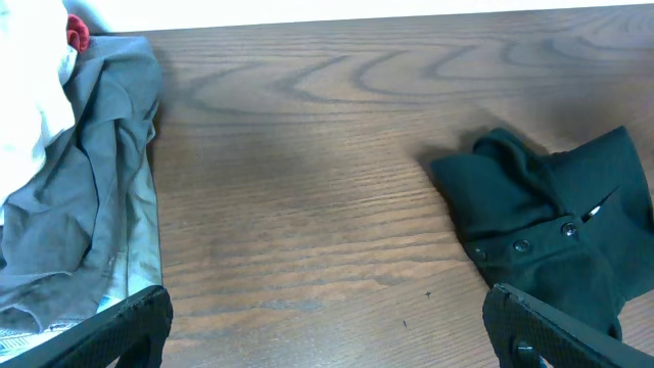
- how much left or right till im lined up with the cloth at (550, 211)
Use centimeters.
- Right by 21.8 centimeters.
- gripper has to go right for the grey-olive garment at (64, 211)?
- No.
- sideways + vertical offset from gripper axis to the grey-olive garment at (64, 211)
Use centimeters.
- Left by 18.0 centimeters, down by 4.3 centimeters.
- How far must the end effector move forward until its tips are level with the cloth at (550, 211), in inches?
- 8.3 inches.
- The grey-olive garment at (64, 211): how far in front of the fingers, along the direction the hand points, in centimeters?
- 12.2 centimeters.
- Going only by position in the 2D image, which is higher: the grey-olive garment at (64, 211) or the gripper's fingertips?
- The grey-olive garment at (64, 211).
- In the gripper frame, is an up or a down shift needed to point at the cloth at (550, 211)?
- Down.
